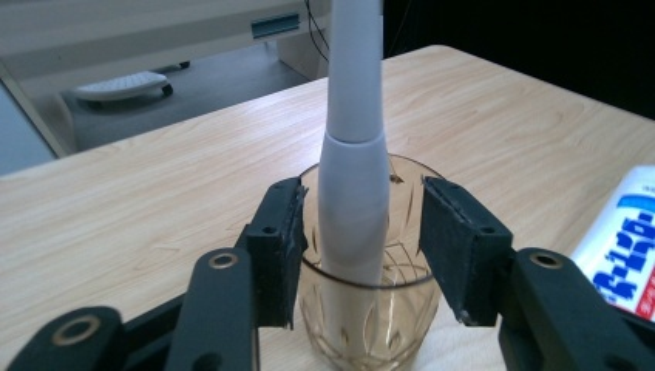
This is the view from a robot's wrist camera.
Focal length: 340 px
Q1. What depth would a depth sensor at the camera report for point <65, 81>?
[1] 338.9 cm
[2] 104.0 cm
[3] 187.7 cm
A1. 2

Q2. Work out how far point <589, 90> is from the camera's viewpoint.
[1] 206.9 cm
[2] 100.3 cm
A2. 2

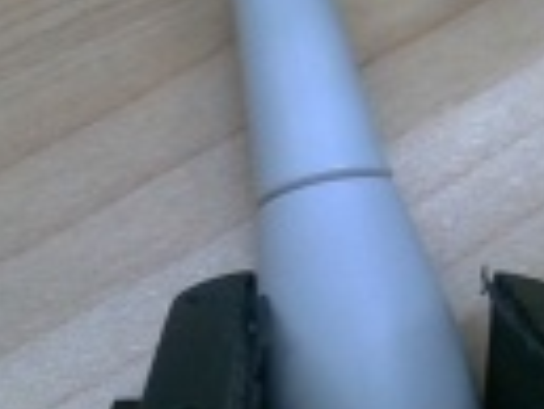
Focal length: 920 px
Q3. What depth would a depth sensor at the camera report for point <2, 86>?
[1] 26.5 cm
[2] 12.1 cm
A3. 2

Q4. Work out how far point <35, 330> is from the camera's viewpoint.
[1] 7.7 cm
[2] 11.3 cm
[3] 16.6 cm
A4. 2

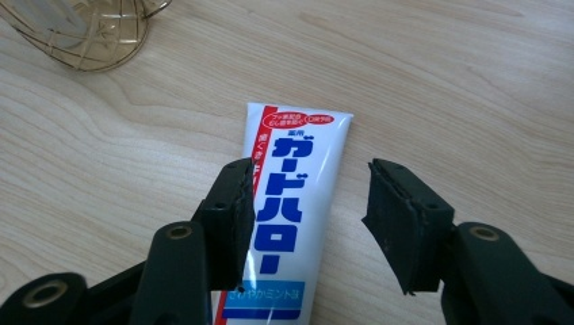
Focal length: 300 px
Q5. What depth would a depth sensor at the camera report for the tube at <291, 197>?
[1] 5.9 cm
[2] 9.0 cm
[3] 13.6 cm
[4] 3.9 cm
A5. 3

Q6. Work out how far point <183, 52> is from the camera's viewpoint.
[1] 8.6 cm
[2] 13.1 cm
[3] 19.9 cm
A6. 3

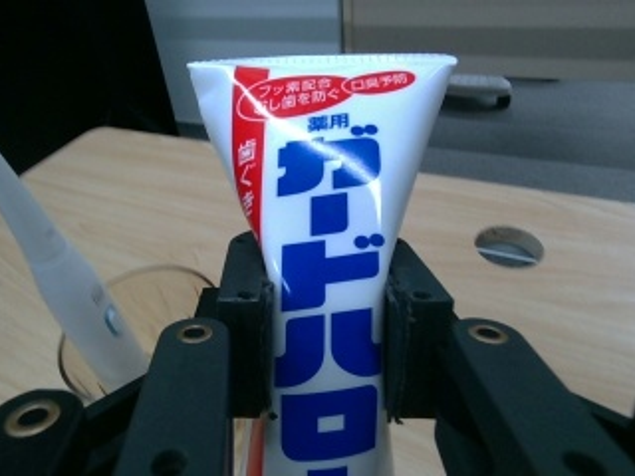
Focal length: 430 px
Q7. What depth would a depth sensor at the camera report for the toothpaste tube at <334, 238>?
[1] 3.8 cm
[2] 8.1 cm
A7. 2

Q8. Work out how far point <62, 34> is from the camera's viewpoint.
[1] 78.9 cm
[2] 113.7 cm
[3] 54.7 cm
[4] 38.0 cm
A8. 2

